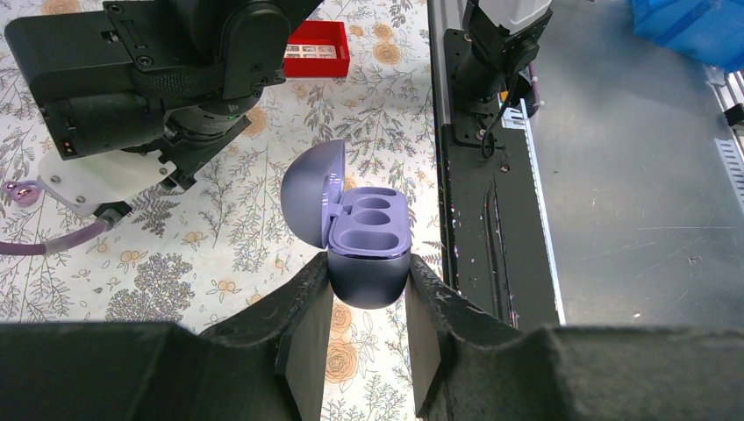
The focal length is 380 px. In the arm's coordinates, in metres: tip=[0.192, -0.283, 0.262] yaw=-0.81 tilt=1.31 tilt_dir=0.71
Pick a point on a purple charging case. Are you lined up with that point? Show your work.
Purple charging case: pixel (352, 223)
Going straight down, the gripper lands at: (368, 261)
Error right in the image ≈ -0.010 m
Error up in the image ≈ 0.005 m
Image right, in the arm's axes = (cos(yaw), sin(yaw)) = (cos(-0.81), sin(-0.81)) = (0.689, -0.724)
Image up, in the arm's axes = (-sin(yaw), cos(yaw)) = (0.724, 0.689)
Move = error right × image right + error up × image up = -0.010 × (0.689, -0.724) + 0.005 × (0.724, 0.689) = (-0.003, 0.011) m
Goal = tip + move = (0.192, -0.283) + (-0.003, 0.011) = (0.189, -0.272) m
Distance to move = √((-0.003)² + 0.011²) = 0.011 m
Lined up (within 0.02 m)? 0.011 < 0.02, so yes
